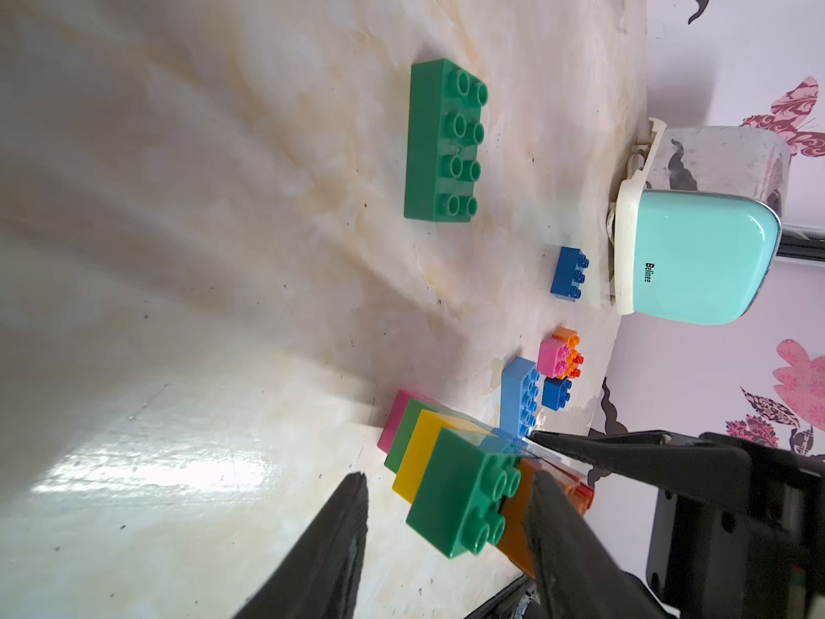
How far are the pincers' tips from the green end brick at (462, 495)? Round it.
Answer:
2 centimeters, roughly.
